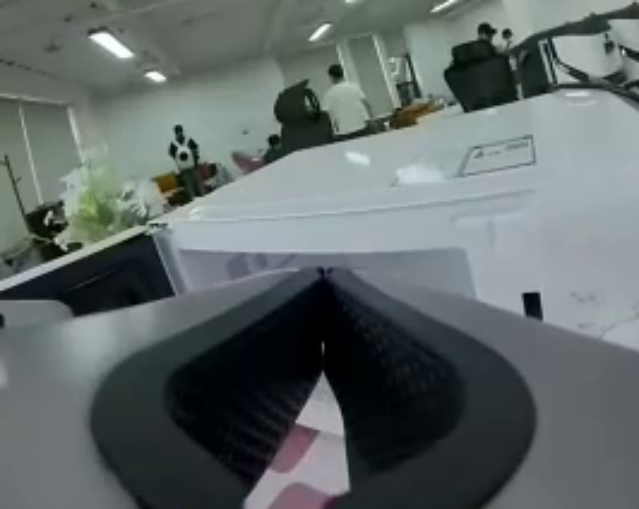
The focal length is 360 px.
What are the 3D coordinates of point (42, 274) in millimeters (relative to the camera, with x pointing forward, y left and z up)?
(284, 232, -34)

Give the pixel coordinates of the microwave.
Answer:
(479, 193)

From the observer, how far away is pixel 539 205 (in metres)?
0.153

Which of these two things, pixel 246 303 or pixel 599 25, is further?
pixel 599 25

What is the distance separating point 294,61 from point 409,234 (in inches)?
186.65

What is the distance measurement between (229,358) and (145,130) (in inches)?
193.38

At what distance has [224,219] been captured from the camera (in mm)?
286

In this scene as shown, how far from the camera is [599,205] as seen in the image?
131 millimetres

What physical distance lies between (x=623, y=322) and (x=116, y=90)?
16.622ft

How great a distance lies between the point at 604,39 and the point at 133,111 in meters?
4.906

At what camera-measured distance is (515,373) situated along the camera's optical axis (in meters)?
0.069

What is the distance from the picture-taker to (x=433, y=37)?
3.879 meters

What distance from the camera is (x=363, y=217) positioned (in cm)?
21.2

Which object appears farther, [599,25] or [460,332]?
[599,25]

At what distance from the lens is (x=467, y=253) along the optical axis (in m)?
0.188

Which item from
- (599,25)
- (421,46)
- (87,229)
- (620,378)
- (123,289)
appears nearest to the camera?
(620,378)

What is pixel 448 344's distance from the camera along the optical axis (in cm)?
7.8

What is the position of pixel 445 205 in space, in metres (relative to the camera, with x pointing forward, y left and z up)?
(0.184, -0.065, 0.023)
